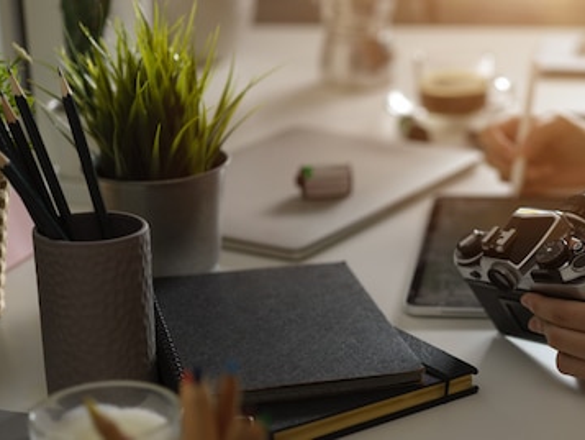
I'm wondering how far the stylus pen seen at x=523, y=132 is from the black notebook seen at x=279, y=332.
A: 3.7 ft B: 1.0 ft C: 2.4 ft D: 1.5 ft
D: 1.5 ft
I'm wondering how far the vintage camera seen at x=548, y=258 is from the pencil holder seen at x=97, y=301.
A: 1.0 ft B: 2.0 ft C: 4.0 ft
A: 1.0 ft
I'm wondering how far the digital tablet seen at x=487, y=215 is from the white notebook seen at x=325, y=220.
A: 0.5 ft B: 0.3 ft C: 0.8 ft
A: 0.5 ft
